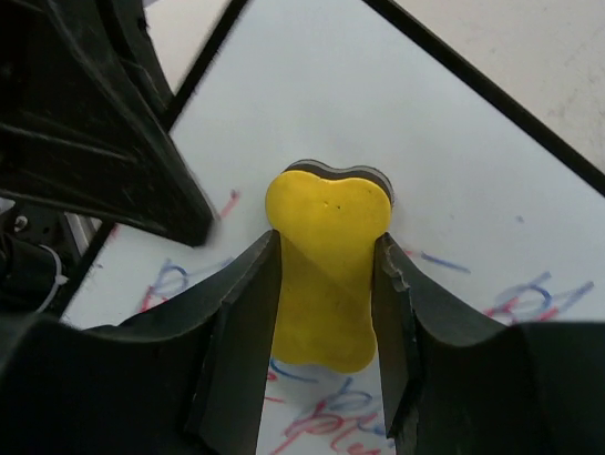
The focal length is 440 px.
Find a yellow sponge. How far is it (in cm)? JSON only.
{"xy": [329, 213], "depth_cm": 13.5}
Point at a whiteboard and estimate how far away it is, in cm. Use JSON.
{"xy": [313, 78], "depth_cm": 14.1}
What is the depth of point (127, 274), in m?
0.17
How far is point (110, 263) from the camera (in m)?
0.17
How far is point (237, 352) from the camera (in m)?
0.09
